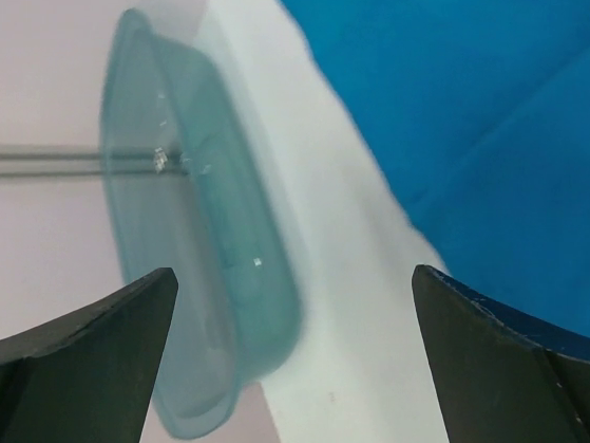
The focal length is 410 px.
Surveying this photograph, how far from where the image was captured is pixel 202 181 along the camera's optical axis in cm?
43.6

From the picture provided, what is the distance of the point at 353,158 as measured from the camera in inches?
10.16

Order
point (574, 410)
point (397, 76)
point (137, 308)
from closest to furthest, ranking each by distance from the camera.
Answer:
point (574, 410), point (137, 308), point (397, 76)

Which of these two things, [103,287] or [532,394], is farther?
[103,287]

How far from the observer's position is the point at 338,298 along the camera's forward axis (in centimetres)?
28.2

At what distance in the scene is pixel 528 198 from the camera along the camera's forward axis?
0.559ft

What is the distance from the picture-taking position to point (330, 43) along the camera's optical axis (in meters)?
0.257

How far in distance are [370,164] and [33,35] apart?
337 millimetres

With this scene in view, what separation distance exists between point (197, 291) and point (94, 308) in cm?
36.9

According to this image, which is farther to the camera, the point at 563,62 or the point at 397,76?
the point at 397,76

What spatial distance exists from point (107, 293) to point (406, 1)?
1.342 feet

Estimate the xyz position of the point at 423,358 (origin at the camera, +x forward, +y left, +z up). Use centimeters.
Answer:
(22.6, -7.1, -7.6)

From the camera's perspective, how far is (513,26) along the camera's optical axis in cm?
17.0

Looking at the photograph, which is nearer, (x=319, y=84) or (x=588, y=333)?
(x=588, y=333)

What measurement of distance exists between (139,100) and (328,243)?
304 millimetres

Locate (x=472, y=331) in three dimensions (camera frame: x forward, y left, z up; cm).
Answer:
(10.0, -4.4, -2.7)

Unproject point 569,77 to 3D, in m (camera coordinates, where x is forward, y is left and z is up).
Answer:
(0.154, -0.103, 0.054)

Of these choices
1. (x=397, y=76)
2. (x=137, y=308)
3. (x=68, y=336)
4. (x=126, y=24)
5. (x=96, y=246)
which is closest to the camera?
(x=68, y=336)

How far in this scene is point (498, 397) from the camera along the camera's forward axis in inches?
3.44

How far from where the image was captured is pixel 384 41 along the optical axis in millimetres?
225

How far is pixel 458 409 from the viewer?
0.109 meters

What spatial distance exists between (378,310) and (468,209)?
0.089 m

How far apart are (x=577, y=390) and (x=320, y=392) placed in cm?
26.9
